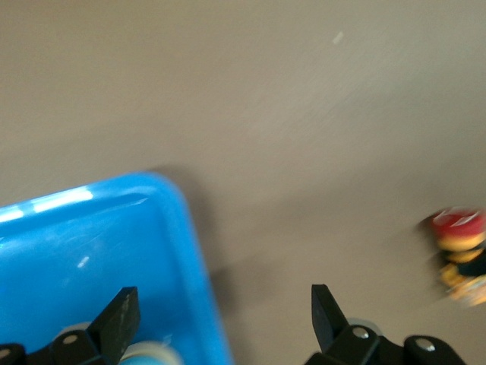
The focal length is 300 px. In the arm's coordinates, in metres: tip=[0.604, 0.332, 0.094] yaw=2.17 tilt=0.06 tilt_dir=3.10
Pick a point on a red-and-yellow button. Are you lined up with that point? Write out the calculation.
Red-and-yellow button: at (462, 251)
Spot straight below the gripper: (227, 244)
Gap right in the picture: about 0.200 m
Gap up in the picture: about -0.005 m
Picture right, in the arm's axes = (cos(yaw), sin(yaw)) = (cos(2.17), sin(2.17)) = (-0.564, 0.826)
Picture up, in the arm's axes = (-sin(yaw), cos(yaw)) = (-0.826, -0.564)
Move = gap right * picture right + gap up * picture up = 0.200 * (-0.564, 0.826) + (-0.005) * (-0.826, -0.564) = (-0.109, 0.168) m
Goal = tip + move = (0.604, 0.332) + (-0.109, 0.168) = (0.495, 0.500) m
Distance to move = sqrt((-0.109)^2 + 0.168^2) = 0.200 m
Lined up (within 0.02 m)? 0.200 >= 0.02, so no
